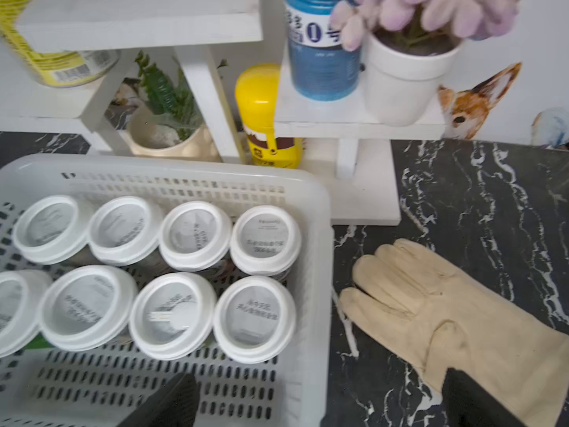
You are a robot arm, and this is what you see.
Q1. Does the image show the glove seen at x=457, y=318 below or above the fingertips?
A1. In the image, the glove seen at x=457, y=318 is above the fingertips.

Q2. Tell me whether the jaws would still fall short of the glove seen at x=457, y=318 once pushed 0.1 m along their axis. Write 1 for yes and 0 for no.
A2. 1

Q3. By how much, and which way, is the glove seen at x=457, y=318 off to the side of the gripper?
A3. 159 mm right or so.

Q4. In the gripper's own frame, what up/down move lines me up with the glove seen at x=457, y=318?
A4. It's 132 mm down.

